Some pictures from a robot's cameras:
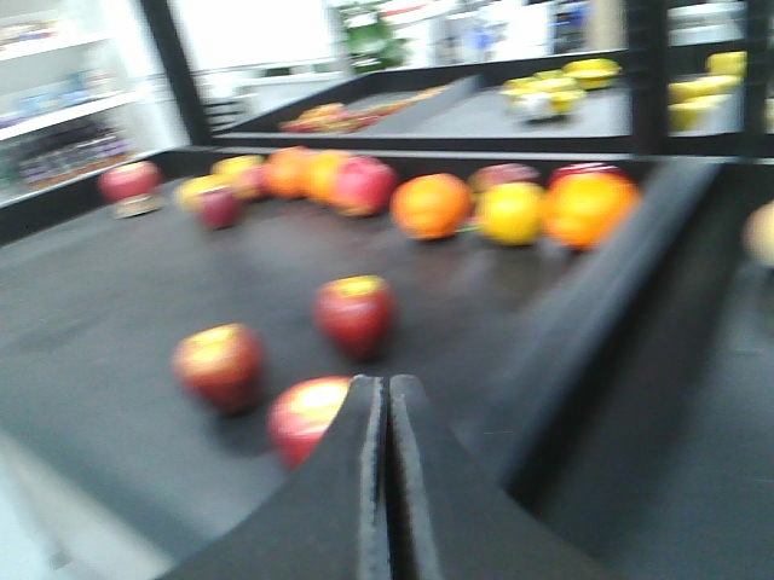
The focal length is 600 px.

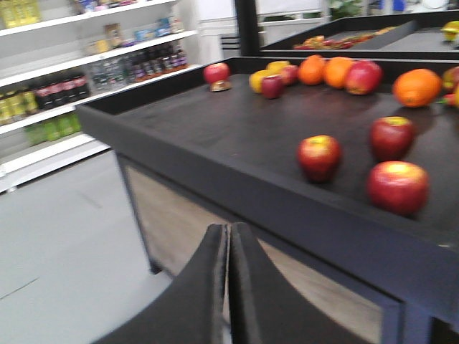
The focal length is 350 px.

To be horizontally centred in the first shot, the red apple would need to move right.
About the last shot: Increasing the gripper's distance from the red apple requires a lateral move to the left.
